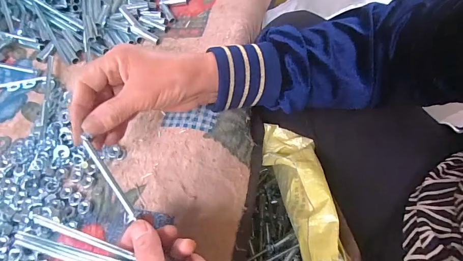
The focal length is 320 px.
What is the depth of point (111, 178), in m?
0.268
